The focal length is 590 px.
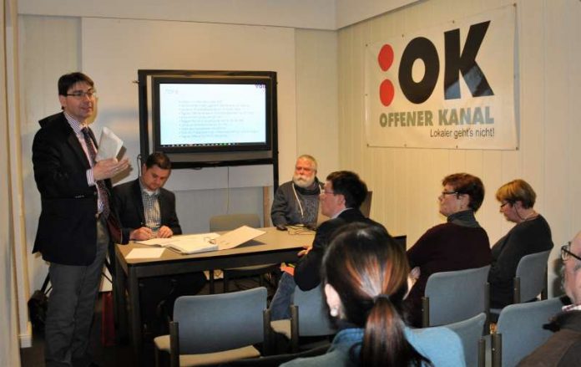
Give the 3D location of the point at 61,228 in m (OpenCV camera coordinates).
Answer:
(-1.28, 0.25, 3.28)

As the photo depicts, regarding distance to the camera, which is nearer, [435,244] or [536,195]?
[435,244]

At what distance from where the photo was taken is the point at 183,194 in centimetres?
595

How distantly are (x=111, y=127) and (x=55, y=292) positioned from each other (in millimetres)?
2574

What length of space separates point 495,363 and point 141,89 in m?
3.96

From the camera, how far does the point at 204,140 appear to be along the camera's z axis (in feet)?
18.0

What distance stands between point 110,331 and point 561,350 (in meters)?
3.35

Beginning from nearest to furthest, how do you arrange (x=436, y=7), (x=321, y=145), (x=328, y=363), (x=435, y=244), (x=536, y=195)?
(x=328, y=363) < (x=435, y=244) < (x=536, y=195) < (x=436, y=7) < (x=321, y=145)

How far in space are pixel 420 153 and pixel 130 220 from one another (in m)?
2.58

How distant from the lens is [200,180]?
5926mm

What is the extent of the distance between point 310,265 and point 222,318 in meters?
0.55

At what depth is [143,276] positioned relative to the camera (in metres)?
3.36

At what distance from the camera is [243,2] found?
600cm

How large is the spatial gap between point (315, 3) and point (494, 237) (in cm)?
318

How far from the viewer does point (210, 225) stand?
492cm

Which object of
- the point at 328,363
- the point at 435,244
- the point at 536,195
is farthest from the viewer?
the point at 536,195

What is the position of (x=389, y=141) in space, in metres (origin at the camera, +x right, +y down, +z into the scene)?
(0.96, -0.41, 5.70)

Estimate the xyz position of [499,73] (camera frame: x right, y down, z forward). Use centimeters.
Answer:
(154, -81, 433)

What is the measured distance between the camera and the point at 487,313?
319 centimetres

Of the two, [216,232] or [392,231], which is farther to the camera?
[392,231]

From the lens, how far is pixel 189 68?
5.84m

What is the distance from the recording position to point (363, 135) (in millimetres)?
6129

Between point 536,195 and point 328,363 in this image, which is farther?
point 536,195
